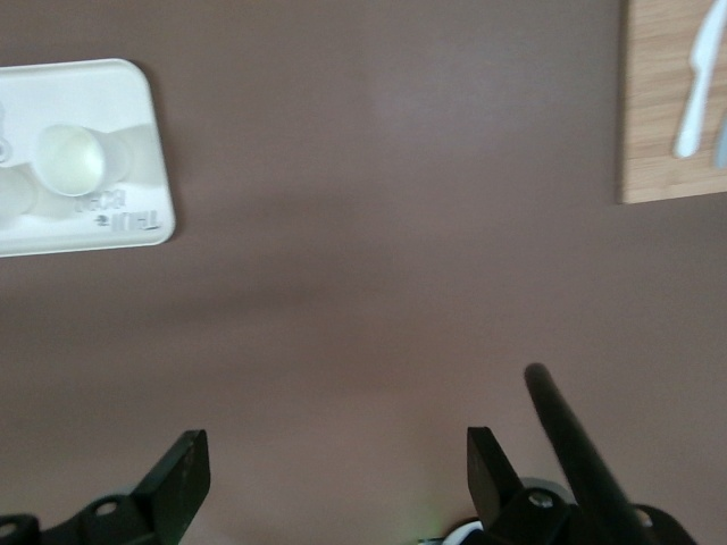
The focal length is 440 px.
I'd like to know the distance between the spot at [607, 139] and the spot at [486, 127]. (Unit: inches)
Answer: 6
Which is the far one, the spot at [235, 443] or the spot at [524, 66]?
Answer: spot at [235, 443]
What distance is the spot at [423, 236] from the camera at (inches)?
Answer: 22
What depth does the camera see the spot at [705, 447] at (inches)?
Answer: 26
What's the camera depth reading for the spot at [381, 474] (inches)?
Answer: 26
